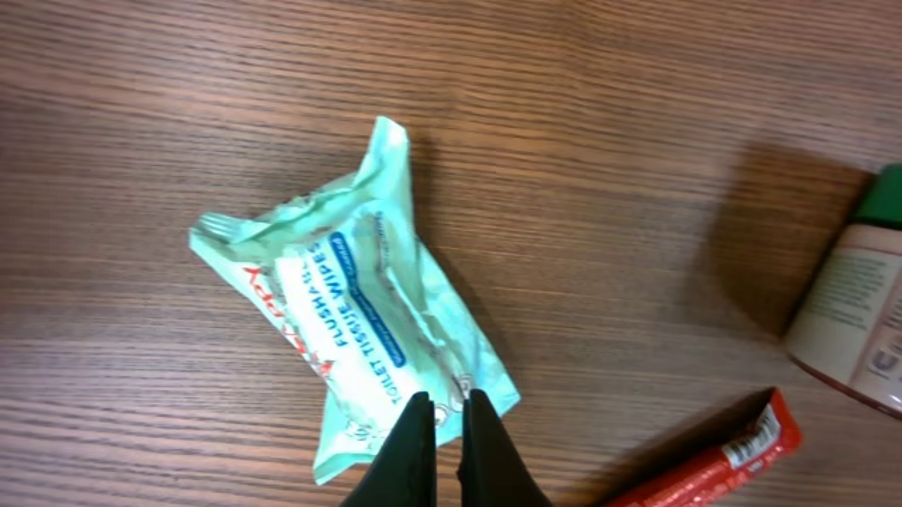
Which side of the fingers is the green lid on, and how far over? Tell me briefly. 6.3 inches right to line up with the green lid.
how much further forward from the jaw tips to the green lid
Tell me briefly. That'd be 3.4 inches.
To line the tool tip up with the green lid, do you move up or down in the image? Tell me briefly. Up, in the image.
